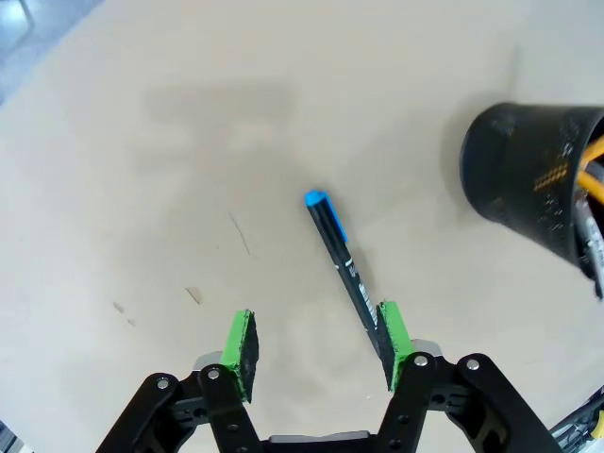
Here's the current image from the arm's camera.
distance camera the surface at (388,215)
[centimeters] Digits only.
20
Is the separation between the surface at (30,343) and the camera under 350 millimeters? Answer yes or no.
yes
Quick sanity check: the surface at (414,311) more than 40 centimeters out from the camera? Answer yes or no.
no
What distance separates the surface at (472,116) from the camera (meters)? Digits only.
0.18
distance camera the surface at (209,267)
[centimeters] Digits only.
20
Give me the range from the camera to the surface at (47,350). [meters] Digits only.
0.22
